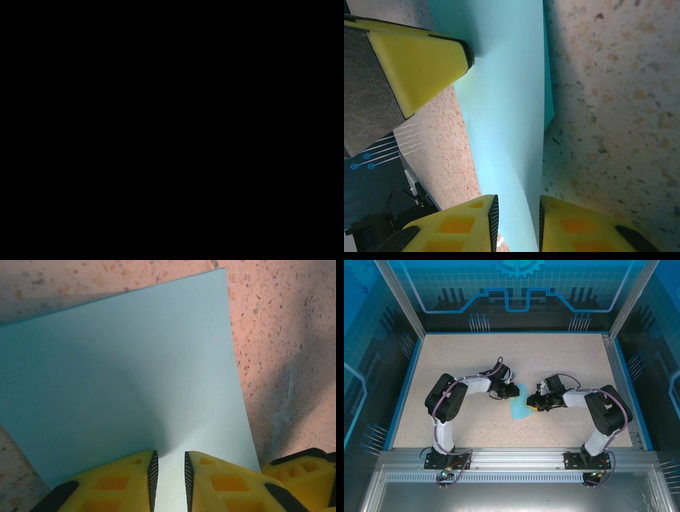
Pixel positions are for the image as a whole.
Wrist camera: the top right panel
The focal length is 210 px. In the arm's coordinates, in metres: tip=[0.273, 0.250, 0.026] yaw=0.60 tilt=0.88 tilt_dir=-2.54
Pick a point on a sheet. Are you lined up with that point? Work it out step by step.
Sheet: at (501, 94)
Where the gripper would land, going straight down: (541, 187)
Gap right in the image ≈ -0.033 m
Gap up in the image ≈ 0.041 m
Image right, in the arm's axes = (cos(yaw), sin(yaw)) = (cos(0.60), sin(0.60)) = (0.825, 0.565)
Image up, in the arm's axes = (-sin(yaw), cos(yaw)) = (-0.565, 0.825)
Move = gap right × image right + gap up × image up = -0.033 × (0.825, 0.565) + 0.041 × (-0.565, 0.825) = (-0.050, 0.015) m
Target = tip + move = (0.273, 0.250) + (-0.050, 0.015) = (0.223, 0.265) m
Distance to move = √((-0.050)² + 0.015²) = 0.052 m
Lined up (within 0.02 m)? 0.052 ≥ 0.02, so no
